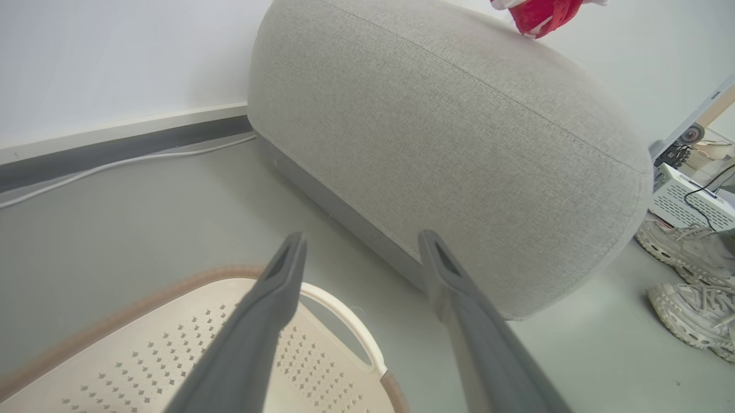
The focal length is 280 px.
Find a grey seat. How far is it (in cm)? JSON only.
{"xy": [459, 144], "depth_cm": 29.8}
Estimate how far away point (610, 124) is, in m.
0.274
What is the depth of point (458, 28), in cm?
33.2
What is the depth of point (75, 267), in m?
0.340
